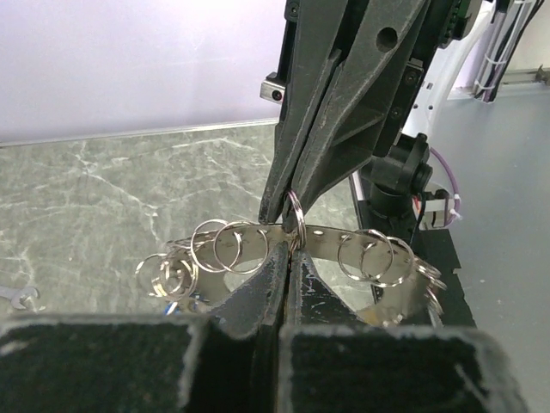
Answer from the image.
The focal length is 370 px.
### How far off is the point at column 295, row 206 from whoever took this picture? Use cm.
Maybe 13.5cm.

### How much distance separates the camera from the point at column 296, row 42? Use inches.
Close to 5.6in.

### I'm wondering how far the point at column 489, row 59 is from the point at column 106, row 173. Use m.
That's roughly 0.728m.

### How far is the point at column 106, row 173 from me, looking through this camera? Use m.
Approximately 0.682m.

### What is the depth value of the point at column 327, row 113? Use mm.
I'd say 137mm.

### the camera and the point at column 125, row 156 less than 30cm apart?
No

